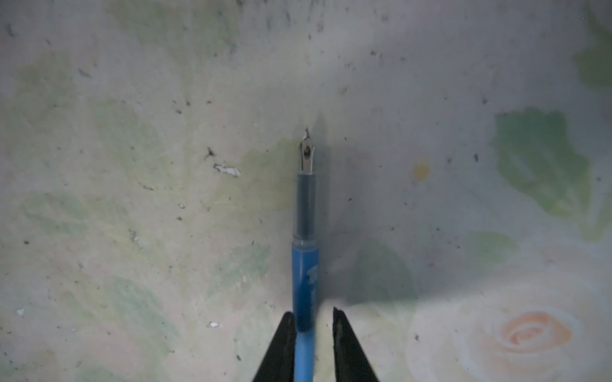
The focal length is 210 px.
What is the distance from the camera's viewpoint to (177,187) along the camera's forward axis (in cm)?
9.8

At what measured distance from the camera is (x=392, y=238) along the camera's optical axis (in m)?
0.10

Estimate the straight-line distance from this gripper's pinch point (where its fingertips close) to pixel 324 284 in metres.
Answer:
0.02

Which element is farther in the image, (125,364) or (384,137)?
(125,364)

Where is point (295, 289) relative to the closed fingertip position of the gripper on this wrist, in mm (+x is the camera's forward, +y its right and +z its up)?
(7, -7, 11)

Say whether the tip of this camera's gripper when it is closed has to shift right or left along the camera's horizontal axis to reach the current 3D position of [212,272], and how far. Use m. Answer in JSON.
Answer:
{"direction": "left", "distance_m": 0.048}

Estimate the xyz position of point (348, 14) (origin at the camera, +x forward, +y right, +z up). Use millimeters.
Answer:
(78, 13, 63)

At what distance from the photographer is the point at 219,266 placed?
0.11 meters

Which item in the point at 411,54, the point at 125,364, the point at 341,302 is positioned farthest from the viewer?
the point at 125,364

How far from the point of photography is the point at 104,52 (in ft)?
0.28

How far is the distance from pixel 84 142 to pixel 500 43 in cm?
17.2

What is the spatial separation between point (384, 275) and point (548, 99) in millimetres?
90

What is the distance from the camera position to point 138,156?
96mm

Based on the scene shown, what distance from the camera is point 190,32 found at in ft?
0.27

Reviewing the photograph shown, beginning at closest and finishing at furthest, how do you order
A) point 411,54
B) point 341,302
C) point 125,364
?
point 411,54 → point 341,302 → point 125,364

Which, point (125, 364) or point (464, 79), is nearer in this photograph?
point (464, 79)

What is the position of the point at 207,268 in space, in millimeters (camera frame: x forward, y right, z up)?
(107, -52, -32)

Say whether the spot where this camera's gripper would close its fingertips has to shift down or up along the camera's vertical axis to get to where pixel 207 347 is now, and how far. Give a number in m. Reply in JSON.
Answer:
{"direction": "down", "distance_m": 0.026}

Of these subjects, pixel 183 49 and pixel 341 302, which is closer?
pixel 183 49

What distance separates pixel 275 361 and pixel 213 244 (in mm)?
58

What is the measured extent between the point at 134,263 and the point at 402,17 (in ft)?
0.51

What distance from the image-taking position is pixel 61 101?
0.303 feet

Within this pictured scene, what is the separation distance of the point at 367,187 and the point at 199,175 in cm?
7.5

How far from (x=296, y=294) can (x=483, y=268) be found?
0.281 feet

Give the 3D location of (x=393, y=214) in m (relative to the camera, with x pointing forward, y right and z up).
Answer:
(0.094, 0.036, -0.006)

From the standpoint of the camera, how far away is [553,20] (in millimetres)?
74

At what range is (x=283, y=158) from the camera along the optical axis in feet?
0.30
